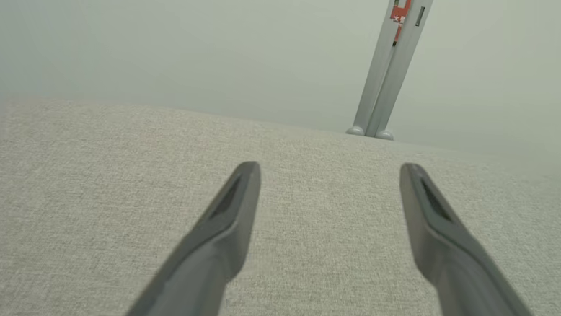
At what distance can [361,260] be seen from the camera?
24.5 centimetres

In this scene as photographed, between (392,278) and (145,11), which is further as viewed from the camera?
(145,11)

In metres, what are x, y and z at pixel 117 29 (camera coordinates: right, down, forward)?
(-0.289, -0.229, 0.651)

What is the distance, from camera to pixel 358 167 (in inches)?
13.97

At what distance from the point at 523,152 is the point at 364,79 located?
17.25 inches

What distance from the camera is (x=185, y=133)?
365 millimetres

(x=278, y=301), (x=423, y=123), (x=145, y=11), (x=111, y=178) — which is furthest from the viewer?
(x=423, y=123)

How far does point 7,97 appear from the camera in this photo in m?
0.41

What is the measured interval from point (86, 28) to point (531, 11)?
2.690 feet

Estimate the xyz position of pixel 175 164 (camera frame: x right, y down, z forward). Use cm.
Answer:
(-8.9, 0.5, 31.2)

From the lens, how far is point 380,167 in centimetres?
36.4

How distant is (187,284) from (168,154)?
0.27 m

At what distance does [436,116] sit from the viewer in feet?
2.39

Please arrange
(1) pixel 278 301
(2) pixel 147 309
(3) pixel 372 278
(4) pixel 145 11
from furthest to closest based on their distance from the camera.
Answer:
(4) pixel 145 11 > (3) pixel 372 278 > (1) pixel 278 301 > (2) pixel 147 309

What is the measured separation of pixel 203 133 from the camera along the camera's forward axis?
370 millimetres

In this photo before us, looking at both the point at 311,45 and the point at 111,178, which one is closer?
the point at 111,178

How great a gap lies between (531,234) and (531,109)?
0.56 meters

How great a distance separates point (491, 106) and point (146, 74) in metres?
0.71

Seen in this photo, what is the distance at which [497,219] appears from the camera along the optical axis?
30.8 centimetres

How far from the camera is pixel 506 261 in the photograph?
0.26 m

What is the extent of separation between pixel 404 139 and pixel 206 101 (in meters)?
0.43

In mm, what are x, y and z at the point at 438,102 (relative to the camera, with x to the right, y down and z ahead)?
(335, -118, 713)
